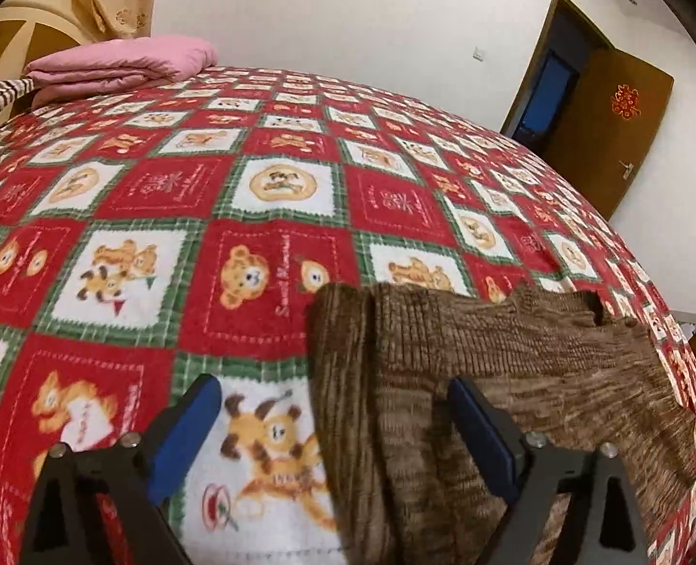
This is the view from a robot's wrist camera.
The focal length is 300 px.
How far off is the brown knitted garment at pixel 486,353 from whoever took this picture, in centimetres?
14.0 centimetres
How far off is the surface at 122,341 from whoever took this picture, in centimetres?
10.5 centimetres
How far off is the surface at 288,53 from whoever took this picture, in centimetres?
129.7 centimetres
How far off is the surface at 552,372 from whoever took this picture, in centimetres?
14.7 centimetres
